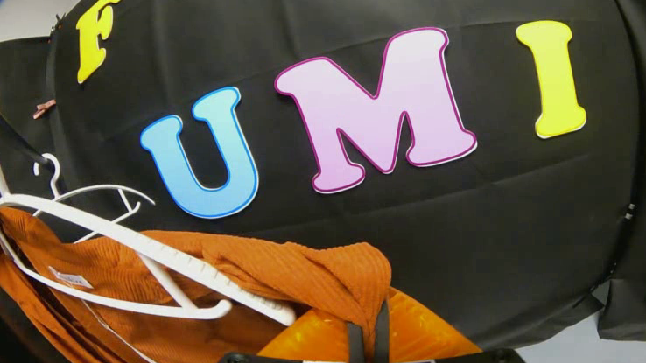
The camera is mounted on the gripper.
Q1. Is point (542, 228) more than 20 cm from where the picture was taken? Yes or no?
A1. yes

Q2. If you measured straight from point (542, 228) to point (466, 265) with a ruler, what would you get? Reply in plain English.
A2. The distance is about 22.5 cm.

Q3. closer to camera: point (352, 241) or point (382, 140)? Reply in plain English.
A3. Going with point (382, 140).

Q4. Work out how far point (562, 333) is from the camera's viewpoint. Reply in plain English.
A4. 71.2 cm from the camera.

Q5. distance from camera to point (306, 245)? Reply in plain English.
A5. Approximately 63.7 cm.

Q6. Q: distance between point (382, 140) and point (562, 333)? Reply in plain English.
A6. I get 130.0 cm.

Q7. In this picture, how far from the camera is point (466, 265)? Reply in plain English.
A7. About 59.8 cm from the camera.

